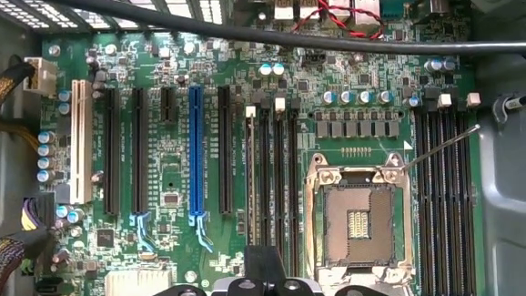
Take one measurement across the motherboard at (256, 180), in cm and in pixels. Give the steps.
Real size ≈ 32.0 cm
Opposite edges: (40, 183), (479, 177)
Apparent size = √((479 - 40)² + (183 - 177)²) = 439 px
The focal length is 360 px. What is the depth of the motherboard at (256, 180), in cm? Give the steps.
Distance from the camera = focal length × real size / apparent size = 360 × 32.0 / 439 = 26.2 cm
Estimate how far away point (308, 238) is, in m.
0.256
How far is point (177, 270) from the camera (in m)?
0.255
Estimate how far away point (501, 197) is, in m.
0.244
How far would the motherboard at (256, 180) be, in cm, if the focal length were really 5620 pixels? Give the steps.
Distance from the camera = focal length × real size / apparent size = 5620 × 32.0 / 439 = 409.7 cm
